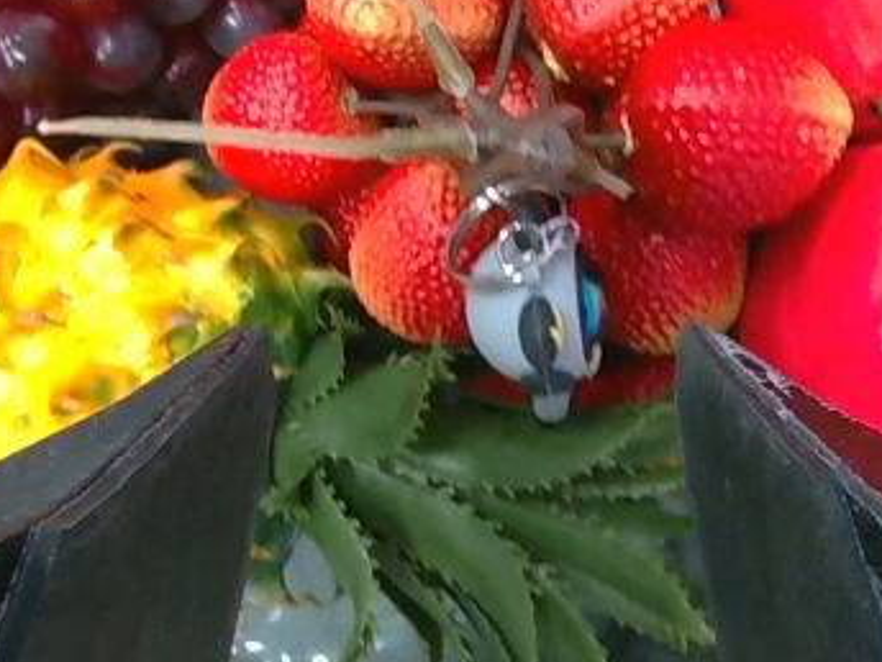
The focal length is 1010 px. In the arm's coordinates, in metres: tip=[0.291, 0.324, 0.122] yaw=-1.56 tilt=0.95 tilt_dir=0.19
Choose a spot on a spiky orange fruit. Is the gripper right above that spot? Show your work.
Spiky orange fruit: pixel (24, 301)
Going straight down, the gripper lands at: (494, 340)
Error right in the picture ≈ -0.091 m
Error up in the picture ≈ 0.006 m
Picture right, in the arm's axes = (cos(yaw), sin(yaw)) = (cos(-1.56), sin(-1.56)) = (0.011, -1.000)
Picture up, in the arm's axes = (-sin(yaw), cos(yaw)) = (1.000, 0.011)
Move = error right × picture right + error up × picture up = -0.091 × (0.011, -1.000) + 0.006 × (1.000, 0.011) = (0.005, 0.091) m
New position = tip + move = (0.291, 0.324) + (0.005, 0.091) = (0.296, 0.415) m
Distance to move = √(0.005² + 0.091²) = 0.091 m
Lined up (within 0.02 m)? 0.091 ≥ 0.02, so no
